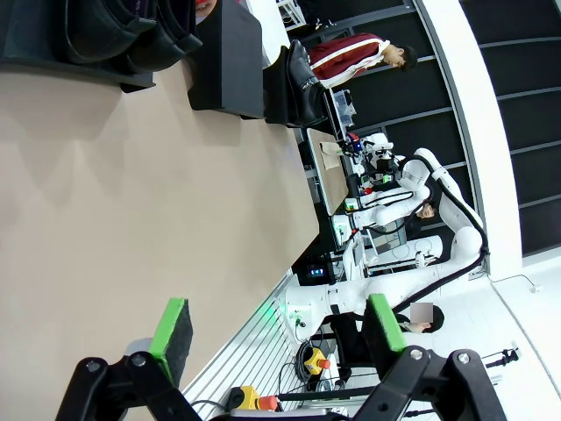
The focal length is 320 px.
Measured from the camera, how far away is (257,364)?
0.82m

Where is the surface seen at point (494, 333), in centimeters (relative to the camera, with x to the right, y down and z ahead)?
(256.2, 141.2, 300.5)

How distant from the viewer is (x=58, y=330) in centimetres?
23.4

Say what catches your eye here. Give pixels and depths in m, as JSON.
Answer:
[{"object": "shoes", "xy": [115, 34], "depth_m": 0.207}]

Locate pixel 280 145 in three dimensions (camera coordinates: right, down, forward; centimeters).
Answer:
(0.3, -22.4, 100.1)

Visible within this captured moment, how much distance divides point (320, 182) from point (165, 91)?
1611 millimetres

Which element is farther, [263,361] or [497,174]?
[497,174]

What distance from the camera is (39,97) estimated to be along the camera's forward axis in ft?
0.83

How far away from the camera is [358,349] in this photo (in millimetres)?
2430

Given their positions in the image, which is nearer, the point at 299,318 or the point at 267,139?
the point at 267,139

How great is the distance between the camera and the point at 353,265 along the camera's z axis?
253.4cm

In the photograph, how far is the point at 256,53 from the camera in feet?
2.16

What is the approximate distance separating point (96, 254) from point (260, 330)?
0.68m

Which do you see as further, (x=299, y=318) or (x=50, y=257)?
(x=299, y=318)

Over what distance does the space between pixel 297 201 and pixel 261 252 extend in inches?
14.68

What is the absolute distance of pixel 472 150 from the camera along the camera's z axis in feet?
13.60

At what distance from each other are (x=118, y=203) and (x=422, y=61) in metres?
5.12

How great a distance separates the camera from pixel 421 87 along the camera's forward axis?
4.33 m
